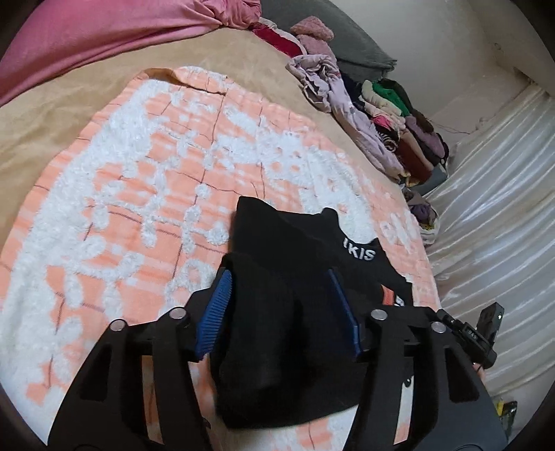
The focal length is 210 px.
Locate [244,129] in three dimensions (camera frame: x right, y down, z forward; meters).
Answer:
(-0.051, -0.143, 0.309)

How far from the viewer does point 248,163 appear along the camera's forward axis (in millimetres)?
273

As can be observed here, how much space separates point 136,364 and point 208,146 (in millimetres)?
241

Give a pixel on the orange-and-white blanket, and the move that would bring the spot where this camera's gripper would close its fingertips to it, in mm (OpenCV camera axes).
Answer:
(139, 194), offset (-120, -58, 26)

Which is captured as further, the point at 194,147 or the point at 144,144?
the point at 194,147

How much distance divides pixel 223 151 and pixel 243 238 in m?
0.135

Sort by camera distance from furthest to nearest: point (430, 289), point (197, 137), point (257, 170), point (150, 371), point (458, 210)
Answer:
point (458, 210) > point (430, 289) > point (257, 170) > point (197, 137) > point (150, 371)

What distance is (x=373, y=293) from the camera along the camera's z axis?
266 mm

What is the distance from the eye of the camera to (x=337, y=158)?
0.498 meters

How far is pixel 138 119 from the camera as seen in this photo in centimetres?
19.2

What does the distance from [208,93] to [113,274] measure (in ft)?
1.026

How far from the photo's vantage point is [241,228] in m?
0.178

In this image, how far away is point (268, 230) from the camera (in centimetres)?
18.4

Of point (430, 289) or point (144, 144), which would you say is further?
point (430, 289)

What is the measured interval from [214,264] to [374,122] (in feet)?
5.377

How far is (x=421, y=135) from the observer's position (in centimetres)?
141.7

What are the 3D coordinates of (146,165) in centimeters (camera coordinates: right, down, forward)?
(-12.8, -5.4, 17.5)

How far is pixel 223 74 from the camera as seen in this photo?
1.275ft
